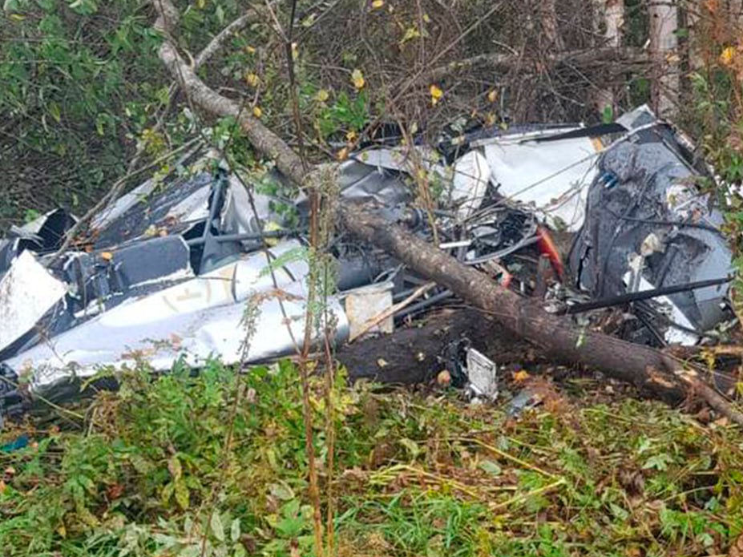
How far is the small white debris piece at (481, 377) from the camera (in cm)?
431.6
